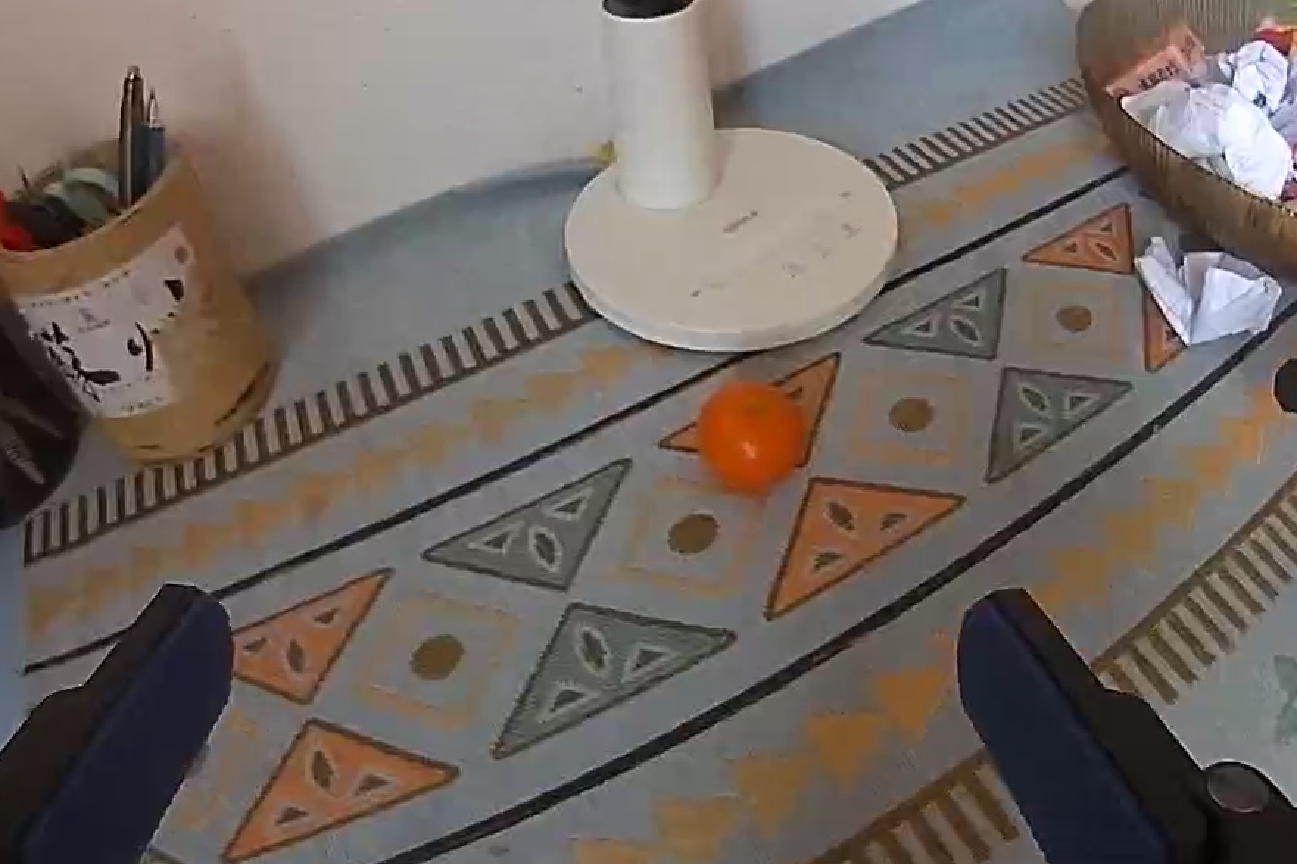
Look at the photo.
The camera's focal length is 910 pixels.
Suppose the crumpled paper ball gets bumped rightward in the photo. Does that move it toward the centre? No.
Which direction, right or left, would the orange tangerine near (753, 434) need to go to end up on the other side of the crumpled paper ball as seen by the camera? Right.
